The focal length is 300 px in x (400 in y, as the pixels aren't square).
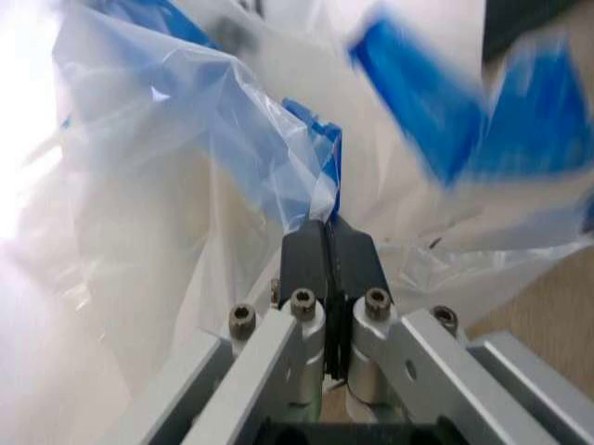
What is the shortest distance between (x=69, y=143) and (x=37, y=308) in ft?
0.397

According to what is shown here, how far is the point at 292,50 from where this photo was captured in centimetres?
28.9

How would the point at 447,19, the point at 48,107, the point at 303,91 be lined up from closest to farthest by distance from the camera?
the point at 48,107 → the point at 303,91 → the point at 447,19

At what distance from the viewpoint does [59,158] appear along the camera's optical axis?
20.4 cm

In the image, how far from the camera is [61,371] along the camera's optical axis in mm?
279

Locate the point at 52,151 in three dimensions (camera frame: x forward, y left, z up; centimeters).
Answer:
(20.1, 16.4, 3.7)

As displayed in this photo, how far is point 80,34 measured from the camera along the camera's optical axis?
192mm

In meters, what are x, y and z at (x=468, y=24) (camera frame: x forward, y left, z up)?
(0.511, -0.293, 0.257)

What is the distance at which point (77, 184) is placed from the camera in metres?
0.213

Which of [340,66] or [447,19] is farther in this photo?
[447,19]

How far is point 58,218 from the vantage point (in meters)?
0.215

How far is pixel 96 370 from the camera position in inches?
11.83

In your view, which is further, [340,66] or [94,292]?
[340,66]

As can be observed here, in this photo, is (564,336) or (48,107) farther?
(564,336)

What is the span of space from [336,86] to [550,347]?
48.1cm

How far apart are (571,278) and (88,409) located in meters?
0.735

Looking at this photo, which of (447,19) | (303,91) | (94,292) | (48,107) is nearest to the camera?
(48,107)

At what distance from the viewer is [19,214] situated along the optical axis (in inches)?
8.03

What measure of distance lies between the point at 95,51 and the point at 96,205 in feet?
0.265

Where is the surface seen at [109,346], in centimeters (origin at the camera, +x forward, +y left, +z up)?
(27.5, 17.2, -8.3)

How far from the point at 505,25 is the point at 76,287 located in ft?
3.539

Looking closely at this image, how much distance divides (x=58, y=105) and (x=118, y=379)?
22.1cm

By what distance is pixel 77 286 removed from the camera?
23.7 centimetres
